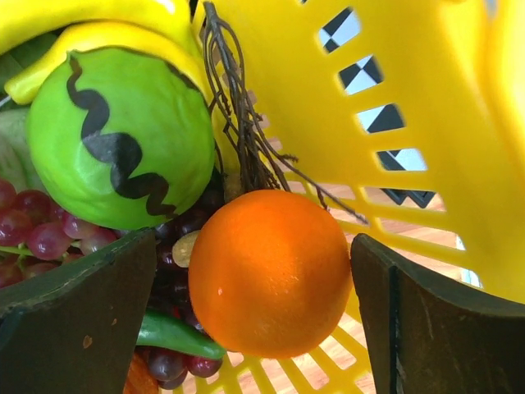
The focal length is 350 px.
Query: Which direction, left or right, aligns the end effector with the yellow basket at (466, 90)?
Result: right
Query: The yellow basket is how far from the camera? Give it in centimetres.
Result: around 8.4 centimeters
